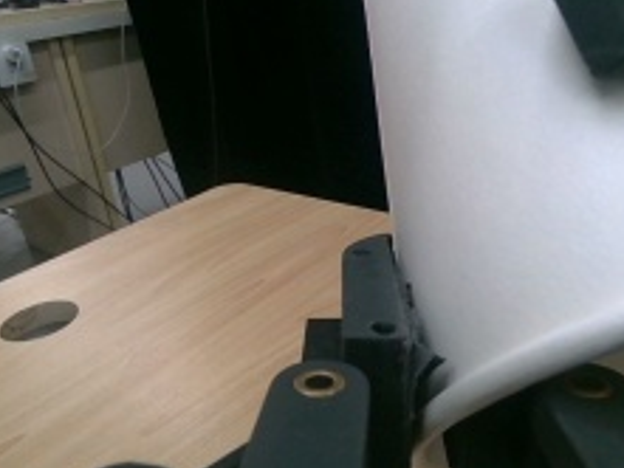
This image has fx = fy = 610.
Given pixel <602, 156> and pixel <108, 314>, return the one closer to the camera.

pixel <602, 156>

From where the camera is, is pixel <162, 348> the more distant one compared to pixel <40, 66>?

no

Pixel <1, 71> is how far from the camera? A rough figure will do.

approx. 53 inches

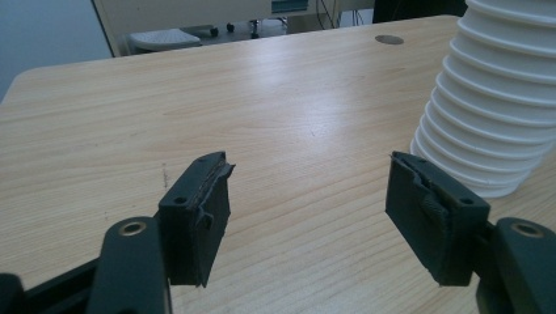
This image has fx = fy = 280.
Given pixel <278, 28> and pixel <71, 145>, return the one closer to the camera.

pixel <71, 145>

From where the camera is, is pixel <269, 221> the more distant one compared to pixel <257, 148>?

no

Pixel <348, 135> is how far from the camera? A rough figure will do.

approx. 11 inches

